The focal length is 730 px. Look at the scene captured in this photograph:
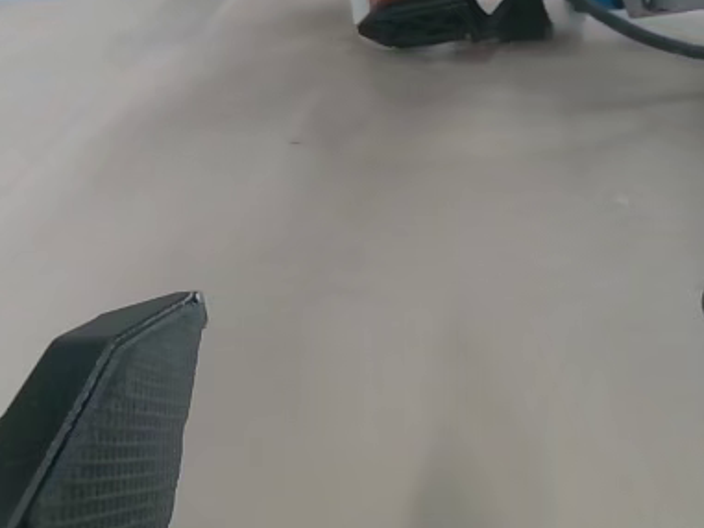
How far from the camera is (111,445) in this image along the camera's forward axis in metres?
0.071

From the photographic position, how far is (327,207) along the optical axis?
12.08 inches

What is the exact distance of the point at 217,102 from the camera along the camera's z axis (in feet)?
1.430

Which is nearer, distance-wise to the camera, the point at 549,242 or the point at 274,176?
the point at 549,242

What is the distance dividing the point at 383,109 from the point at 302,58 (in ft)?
0.387

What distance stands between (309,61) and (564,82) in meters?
0.171

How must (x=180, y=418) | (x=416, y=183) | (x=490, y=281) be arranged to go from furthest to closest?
(x=416, y=183), (x=490, y=281), (x=180, y=418)

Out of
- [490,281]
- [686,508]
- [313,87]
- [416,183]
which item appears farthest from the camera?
[313,87]

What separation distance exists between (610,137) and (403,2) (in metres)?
0.152

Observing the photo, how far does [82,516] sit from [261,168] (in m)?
0.294

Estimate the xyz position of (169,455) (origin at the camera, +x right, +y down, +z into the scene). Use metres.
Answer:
(-0.021, 0.022, 0.085)

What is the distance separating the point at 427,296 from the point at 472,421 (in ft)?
0.196

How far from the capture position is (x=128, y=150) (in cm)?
39.8

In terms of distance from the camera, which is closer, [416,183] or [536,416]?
[536,416]

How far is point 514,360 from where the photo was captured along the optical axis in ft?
0.685

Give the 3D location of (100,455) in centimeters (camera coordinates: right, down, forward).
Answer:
(-2.3, 1.8, 6.8)

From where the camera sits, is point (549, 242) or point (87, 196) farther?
point (87, 196)

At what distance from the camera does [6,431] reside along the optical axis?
65 mm

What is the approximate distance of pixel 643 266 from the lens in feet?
0.767

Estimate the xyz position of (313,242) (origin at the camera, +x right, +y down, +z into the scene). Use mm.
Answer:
(-15, -8, 285)

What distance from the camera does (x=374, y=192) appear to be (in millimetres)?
309

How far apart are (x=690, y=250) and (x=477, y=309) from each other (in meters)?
0.075

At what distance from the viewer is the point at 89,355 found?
0.073m
